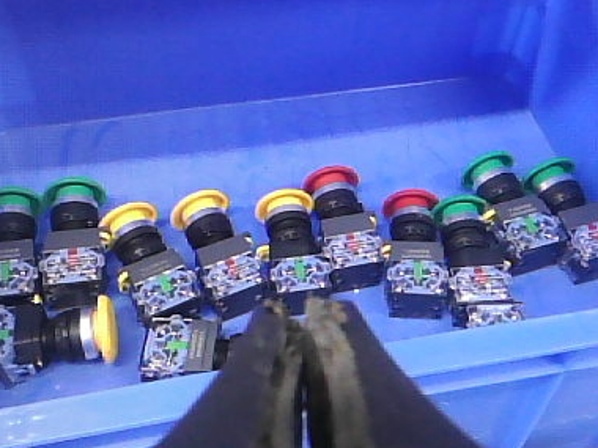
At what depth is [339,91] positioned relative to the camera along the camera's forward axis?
594mm

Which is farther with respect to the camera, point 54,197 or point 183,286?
point 54,197

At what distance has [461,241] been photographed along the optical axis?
0.47 meters

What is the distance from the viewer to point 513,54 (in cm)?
58.6

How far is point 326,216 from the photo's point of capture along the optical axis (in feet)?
1.62

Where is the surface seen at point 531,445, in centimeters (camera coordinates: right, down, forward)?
(11.4, 10.8, 38.8)

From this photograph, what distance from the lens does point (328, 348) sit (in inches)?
4.07

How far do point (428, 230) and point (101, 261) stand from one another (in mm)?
201

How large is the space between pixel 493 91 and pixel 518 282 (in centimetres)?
17.7

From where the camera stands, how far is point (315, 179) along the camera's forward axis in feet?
1.67

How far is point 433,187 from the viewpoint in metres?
0.54

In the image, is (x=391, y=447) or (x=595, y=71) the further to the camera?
(x=595, y=71)

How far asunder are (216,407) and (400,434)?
0.84 inches

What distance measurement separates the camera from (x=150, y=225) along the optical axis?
478 mm

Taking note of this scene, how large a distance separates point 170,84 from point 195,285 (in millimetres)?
172

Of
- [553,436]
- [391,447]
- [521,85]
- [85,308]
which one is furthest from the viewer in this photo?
[521,85]

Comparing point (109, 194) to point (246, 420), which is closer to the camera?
point (246, 420)

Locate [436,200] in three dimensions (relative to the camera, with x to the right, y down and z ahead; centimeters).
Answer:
(8.8, -1.5, 49.5)

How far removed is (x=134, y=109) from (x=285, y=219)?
16.2 cm

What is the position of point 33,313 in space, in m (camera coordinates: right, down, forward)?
(-0.148, 0.050, 0.435)

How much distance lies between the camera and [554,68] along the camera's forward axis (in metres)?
0.54

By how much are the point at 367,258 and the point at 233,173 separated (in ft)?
0.42

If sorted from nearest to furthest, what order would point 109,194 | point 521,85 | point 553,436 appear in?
point 553,436
point 109,194
point 521,85
